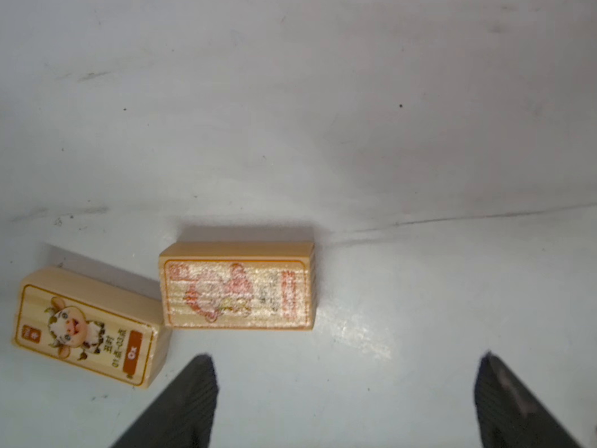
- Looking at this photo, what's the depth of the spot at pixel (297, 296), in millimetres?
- 155mm
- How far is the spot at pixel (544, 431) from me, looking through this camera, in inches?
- 2.7in
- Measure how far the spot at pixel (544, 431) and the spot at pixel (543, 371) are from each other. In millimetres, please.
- 111mm
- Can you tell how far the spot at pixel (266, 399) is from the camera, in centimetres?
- 18.8cm
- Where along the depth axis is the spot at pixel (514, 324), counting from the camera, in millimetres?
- 157mm
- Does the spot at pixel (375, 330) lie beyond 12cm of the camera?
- yes
